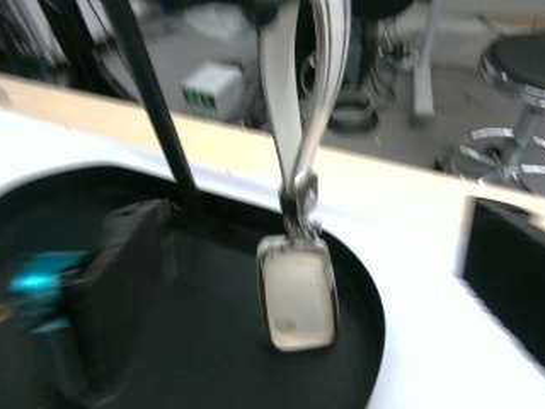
How far off is the white headset seen at <298, 299> from point <501, 380>?
Answer:
Around 0.117 m.
Measure how far point <450, 169> and point <409, 336> are from each other.
Answer:
Close to 1.237 m.
How far into the scene is the white headset seen at <298, 299>, counting from the camera?
Answer:
The white headset seen at <298, 299> sits about 0.189 m away.
Could you check which is nearer to the camera, point <189, 92> or point <159, 331>?
Answer:
Point <159, 331> is closer.
Measured from the camera, is point <450, 169> farther than point <409, 336>? Return a boolean.
Answer:
True
Give the depth of point <501, 380> relative to the camera.
Answer:
Somewhere near 0.194 m.
How far into the scene is point <263, 348>, counting from the camera?
Answer:
It's 0.213 m away.
